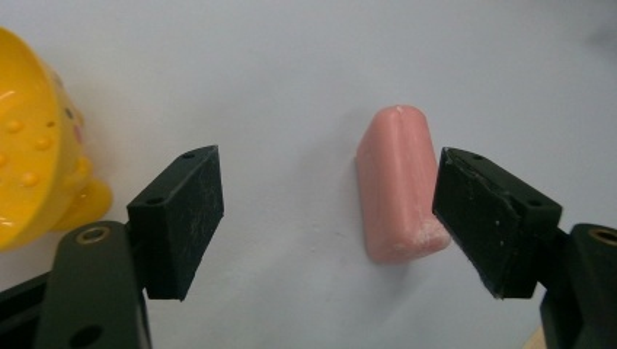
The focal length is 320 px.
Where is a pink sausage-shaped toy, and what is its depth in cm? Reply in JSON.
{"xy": [405, 234], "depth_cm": 14.1}
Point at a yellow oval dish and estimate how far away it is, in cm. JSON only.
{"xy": [54, 199], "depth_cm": 13.5}
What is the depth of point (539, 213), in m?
0.070
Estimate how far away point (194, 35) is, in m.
0.242
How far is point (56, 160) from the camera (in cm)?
13.3
